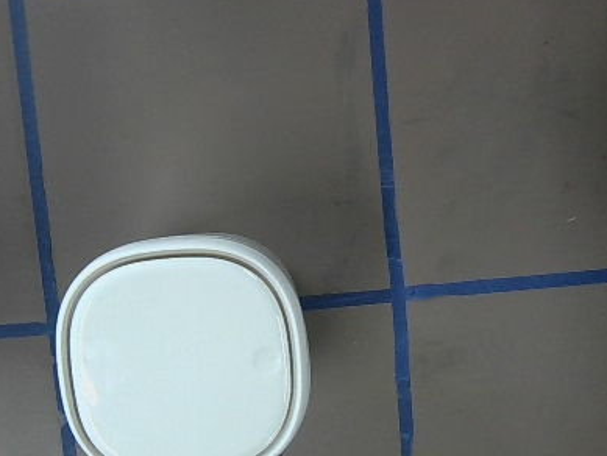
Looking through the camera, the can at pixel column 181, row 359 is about thirty-eight centimetres away.
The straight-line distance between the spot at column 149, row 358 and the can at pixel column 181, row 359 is two centimetres.
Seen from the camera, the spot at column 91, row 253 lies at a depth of fifty-one centimetres.
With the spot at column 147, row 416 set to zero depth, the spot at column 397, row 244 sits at twelve centimetres.
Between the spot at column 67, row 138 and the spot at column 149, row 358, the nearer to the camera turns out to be the spot at column 149, row 358.
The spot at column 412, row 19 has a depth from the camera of fifty centimetres.
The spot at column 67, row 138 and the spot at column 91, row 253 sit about eight centimetres from each other.
